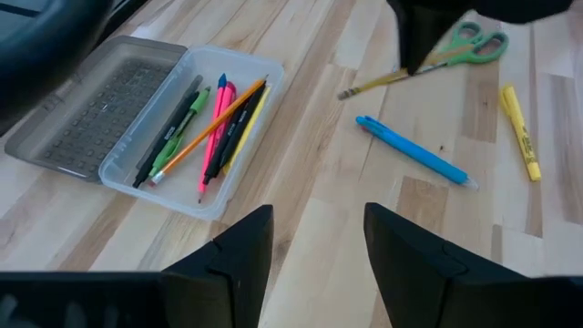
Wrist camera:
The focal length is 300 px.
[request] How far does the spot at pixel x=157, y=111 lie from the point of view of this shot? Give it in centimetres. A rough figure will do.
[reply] 35
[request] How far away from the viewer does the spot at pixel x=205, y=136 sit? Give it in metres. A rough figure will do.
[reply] 0.34
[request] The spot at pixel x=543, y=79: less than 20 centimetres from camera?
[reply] no
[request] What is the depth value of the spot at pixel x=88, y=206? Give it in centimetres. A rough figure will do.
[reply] 32
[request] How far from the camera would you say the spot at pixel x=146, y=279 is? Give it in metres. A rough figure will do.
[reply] 0.04
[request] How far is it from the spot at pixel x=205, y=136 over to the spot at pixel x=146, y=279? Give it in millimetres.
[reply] 325
